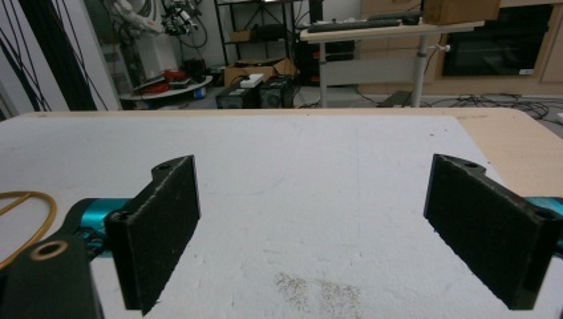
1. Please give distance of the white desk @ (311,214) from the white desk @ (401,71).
Roughly 179.3 cm.
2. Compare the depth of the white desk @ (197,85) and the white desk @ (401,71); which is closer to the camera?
The white desk @ (401,71) is closer to the camera.
